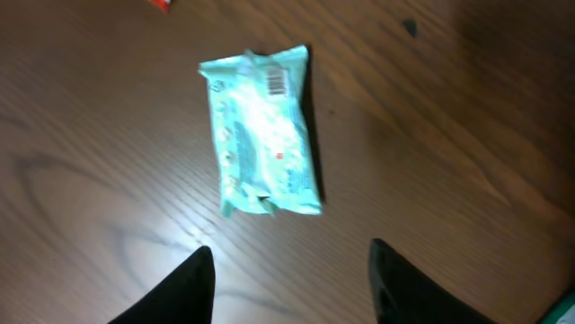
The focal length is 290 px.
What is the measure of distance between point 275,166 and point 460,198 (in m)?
0.155

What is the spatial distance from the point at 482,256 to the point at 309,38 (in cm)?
23.1

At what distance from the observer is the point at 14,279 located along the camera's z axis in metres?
0.282

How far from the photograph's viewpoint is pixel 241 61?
0.229m

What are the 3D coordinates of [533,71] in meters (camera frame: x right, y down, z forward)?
(0.195, -0.070, 0.227)

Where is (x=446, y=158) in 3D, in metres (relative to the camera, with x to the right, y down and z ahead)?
(0.133, -0.001, 0.237)

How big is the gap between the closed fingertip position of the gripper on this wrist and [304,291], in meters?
0.181

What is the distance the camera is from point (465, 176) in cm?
23.7

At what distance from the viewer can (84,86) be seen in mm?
262

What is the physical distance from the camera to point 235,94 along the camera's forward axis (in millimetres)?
223

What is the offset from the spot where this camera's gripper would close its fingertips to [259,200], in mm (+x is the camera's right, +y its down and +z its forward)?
(-20, -3, 139)

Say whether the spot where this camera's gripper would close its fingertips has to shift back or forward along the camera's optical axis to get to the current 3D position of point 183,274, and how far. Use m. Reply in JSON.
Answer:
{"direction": "back", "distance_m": 0.025}

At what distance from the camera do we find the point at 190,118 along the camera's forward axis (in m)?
0.255

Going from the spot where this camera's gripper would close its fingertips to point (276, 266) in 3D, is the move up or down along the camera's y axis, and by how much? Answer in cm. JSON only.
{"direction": "down", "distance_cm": 5.9}

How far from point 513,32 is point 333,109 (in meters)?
0.151

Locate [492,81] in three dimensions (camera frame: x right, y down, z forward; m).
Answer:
(0.165, -0.063, 0.230)

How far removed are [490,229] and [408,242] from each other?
0.219 feet

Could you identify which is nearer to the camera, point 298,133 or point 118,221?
point 298,133

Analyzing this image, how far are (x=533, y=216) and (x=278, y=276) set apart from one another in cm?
21.6

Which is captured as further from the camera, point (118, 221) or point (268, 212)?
point (118, 221)

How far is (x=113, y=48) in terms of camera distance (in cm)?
25.7

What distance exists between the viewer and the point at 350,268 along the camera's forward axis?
0.251 m

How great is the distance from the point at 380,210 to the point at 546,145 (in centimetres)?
14.0

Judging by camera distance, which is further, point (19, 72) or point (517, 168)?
point (19, 72)

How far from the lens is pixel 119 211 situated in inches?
10.50
